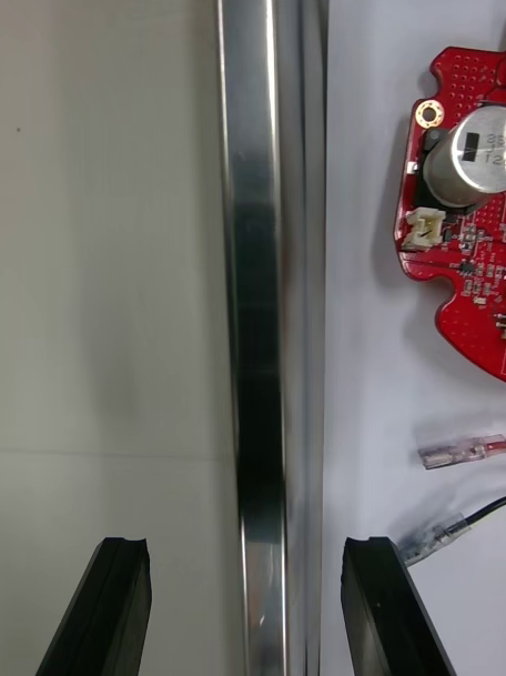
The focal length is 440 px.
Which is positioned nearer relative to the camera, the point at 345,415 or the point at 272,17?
the point at 272,17

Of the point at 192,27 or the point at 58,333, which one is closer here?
the point at 192,27

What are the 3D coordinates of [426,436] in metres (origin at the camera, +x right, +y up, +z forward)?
(0.048, -0.027, 0.121)

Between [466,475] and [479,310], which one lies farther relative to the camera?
[466,475]

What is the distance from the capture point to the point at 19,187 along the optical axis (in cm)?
11.5

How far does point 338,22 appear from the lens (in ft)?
0.323

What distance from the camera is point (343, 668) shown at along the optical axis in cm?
14.3

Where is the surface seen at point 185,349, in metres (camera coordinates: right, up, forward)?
(-0.019, -0.003, 0.122)

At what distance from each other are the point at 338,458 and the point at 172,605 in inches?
3.10

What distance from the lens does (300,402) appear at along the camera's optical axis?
0.328 feet

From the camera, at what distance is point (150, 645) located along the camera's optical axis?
15.1cm

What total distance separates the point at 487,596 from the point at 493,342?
0.285ft

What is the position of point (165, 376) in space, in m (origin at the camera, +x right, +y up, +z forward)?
(-0.025, -0.011, 0.125)

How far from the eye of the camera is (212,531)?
0.449 feet

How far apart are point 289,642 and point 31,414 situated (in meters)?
0.095

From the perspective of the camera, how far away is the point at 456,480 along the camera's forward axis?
124 millimetres

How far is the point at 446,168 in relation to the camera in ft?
0.278

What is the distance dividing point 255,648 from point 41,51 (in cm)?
15.6

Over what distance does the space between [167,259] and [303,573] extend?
91 millimetres

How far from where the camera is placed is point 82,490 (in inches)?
5.38

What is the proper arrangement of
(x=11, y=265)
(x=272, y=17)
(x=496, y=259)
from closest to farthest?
(x=272, y=17) → (x=496, y=259) → (x=11, y=265)

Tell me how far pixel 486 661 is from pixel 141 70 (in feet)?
0.656

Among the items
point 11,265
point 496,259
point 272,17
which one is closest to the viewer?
point 272,17
